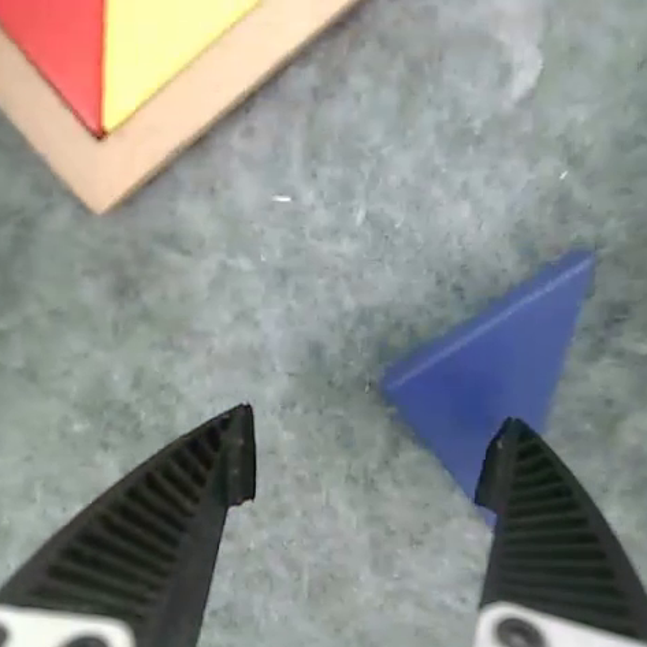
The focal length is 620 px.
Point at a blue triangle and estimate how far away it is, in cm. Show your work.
Location: (494, 370)
Opposite edges: (421, 442), (582, 303)
Span in the image = √((582 - 421)² + (442 - 303)²) = 213 px
Physical span ≈ 4.6 cm
Depth = focal length × physical span / span in the image = 620 × 4.6 / 213 = 13.4 cm
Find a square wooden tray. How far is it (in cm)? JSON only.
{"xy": [101, 170], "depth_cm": 13.0}
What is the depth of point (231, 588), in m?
0.17
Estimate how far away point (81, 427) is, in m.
0.15
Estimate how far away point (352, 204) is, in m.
0.14
